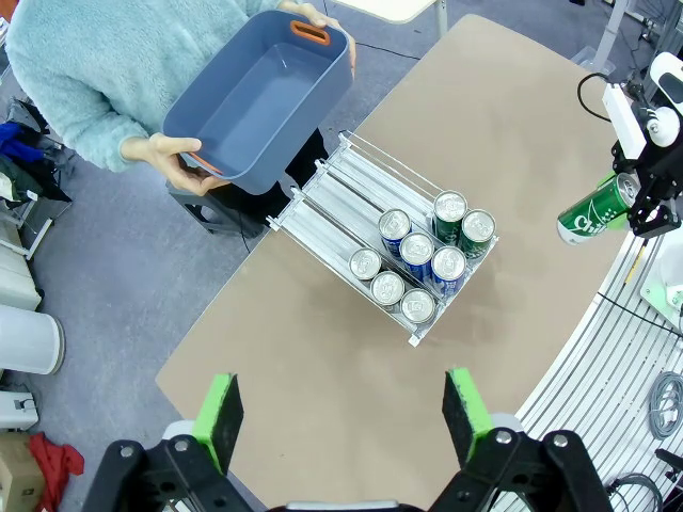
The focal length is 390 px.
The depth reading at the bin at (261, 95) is 62.6 cm.
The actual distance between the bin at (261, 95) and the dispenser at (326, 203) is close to 25.0 cm.
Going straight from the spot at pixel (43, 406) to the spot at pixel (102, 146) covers 231.4 cm.
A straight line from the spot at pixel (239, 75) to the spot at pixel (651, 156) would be 63.7 cm long.
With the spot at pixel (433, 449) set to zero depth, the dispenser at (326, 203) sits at 15.9 cm.
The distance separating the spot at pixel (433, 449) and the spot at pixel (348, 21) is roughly 232.2 cm.
